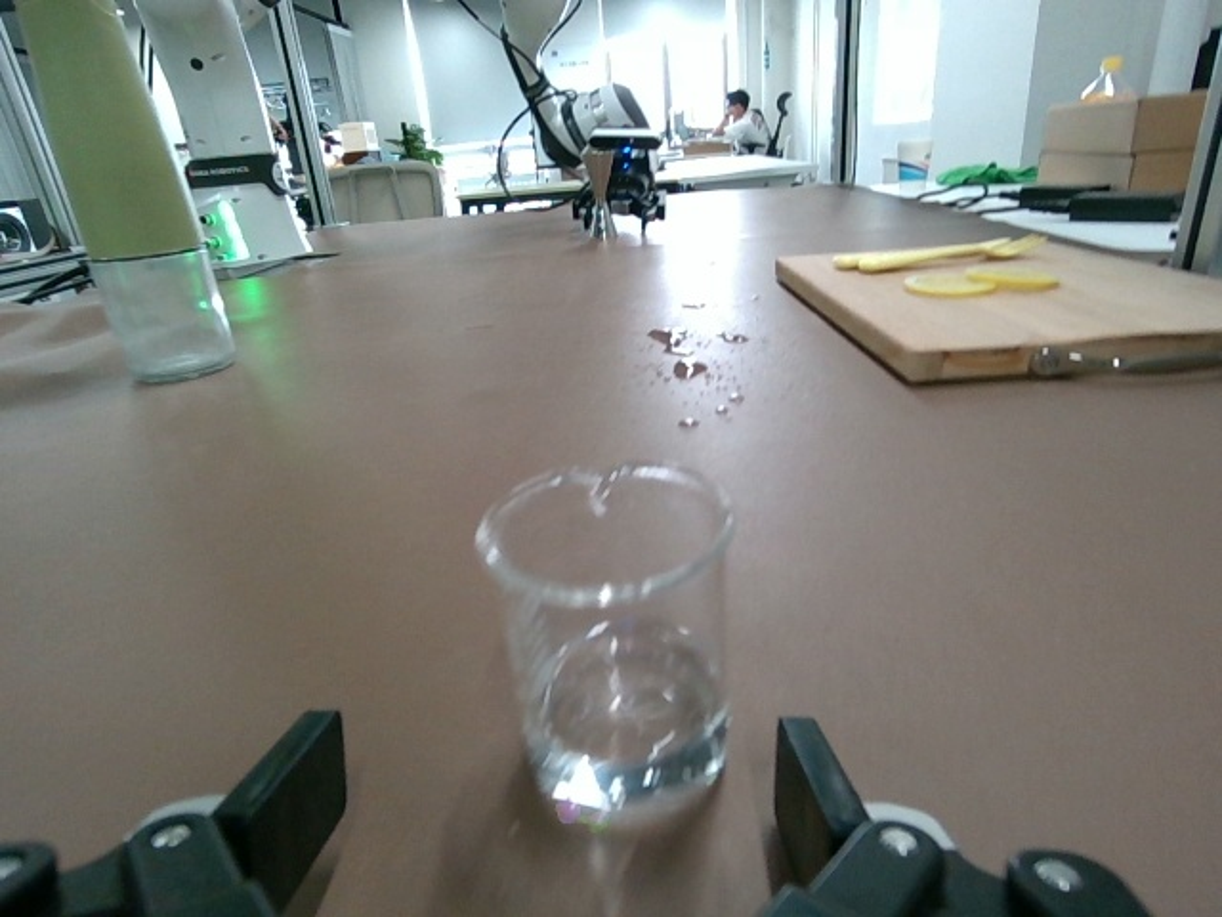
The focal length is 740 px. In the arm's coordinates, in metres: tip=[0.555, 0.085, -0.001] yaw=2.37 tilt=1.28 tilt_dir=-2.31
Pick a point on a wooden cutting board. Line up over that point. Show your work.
Wooden cutting board: pixel (1121, 306)
Where the gripper would land: (567, 730)
Gap right in the picture ≈ 0.306 m
Gap up in the picture ≈ 0.292 m
Picture right, in the arm's axes = (cos(yaw), sin(yaw)) = (cos(2.37), sin(2.37)) = (-0.717, 0.697)
Picture up, in the arm's axes = (-sin(yaw), cos(yaw)) = (-0.697, -0.717)
Move = gap right × picture right + gap up × picture up = 0.306 × (-0.717, 0.697) + 0.292 × (-0.697, -0.717) = (-0.423, 0.004) m
Target = tip + move = (0.555, 0.085) + (-0.423, 0.004) = (0.132, 0.089) m
Length of the move = √((-0.423)² + 0.004²) = 0.423 m
Lined up to begin with (within 0.02 m)? 0.423 ≥ 0.02, so no
